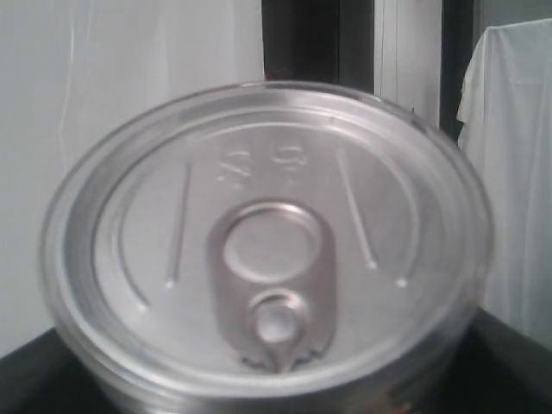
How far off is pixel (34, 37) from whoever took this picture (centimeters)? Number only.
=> 45.9
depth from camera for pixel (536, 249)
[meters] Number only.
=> 1.987
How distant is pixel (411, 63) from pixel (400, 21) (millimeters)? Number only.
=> 222
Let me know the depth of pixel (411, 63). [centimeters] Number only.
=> 220.2
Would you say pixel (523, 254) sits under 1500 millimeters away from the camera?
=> no
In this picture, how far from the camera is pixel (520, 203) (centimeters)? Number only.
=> 200.8
